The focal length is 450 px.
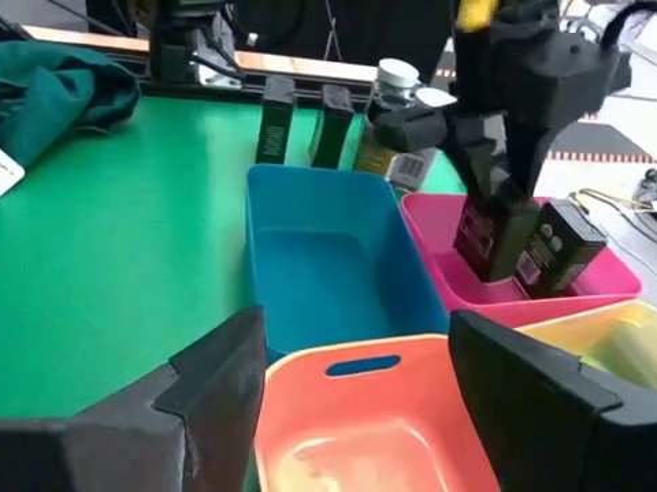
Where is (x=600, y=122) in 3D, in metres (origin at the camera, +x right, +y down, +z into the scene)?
(2.120, -0.967, 3.494)

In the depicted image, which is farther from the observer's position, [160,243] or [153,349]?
[160,243]

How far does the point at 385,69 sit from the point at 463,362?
455 mm

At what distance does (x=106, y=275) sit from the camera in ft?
1.12

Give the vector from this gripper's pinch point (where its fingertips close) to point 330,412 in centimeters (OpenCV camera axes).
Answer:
(-0.8, 8.5, 16.8)

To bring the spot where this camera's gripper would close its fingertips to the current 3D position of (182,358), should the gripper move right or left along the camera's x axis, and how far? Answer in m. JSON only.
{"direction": "left", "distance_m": 0.034}

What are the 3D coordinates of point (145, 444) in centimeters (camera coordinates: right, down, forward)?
(-2.1, 2.3, 5.1)

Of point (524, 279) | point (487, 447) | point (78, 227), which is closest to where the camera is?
point (487, 447)

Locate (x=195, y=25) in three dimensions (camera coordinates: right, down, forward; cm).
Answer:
(-16.3, -26.9, 53.9)

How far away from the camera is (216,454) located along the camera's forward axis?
0.239 feet

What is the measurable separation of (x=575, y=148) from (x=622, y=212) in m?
0.72

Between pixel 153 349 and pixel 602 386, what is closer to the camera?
pixel 602 386

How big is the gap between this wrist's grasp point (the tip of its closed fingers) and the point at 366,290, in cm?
28.3

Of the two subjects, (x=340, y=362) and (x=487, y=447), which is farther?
(x=340, y=362)

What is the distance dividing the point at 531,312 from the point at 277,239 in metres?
0.22

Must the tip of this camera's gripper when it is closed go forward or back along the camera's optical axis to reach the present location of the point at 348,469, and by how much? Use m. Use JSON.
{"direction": "forward", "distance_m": 0.166}

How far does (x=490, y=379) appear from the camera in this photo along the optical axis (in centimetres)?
8.5

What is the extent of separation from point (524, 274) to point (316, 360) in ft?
0.90

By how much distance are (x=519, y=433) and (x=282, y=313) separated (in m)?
0.29

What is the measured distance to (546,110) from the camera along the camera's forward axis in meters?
0.26

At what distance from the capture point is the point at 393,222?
1.256 feet

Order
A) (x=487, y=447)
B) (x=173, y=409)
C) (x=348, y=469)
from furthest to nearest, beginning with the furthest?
(x=348, y=469) > (x=487, y=447) > (x=173, y=409)

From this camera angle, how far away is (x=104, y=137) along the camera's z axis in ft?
1.53

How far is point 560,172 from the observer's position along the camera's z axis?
273.8 cm

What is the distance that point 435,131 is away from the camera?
0.30 m

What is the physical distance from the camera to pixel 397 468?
0.28 metres

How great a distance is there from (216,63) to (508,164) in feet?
1.39
